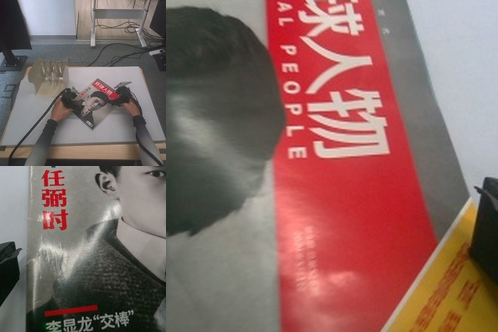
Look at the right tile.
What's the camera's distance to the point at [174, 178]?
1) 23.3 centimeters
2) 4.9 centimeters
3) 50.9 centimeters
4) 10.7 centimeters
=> 4)
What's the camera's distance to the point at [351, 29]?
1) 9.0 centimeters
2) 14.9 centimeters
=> 2)
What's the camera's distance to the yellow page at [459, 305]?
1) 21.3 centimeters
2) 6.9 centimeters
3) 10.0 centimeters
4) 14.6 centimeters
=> 3)
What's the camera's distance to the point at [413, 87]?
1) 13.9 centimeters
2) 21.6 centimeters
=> 1)
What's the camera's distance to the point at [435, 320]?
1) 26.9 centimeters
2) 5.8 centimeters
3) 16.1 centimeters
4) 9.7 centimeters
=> 4)
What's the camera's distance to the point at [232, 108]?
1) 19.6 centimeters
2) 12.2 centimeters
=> 2)
